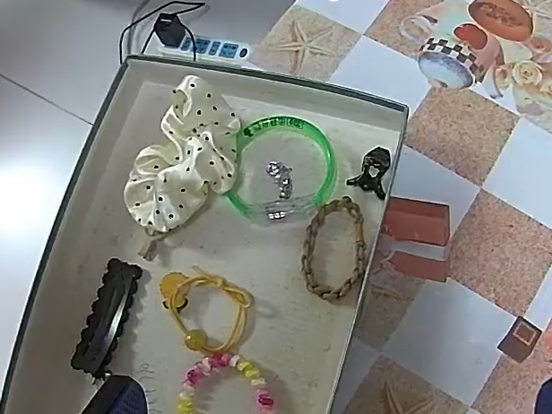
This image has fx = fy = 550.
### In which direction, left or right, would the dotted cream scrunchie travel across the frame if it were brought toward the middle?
right

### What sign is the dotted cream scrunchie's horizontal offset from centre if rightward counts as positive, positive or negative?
negative

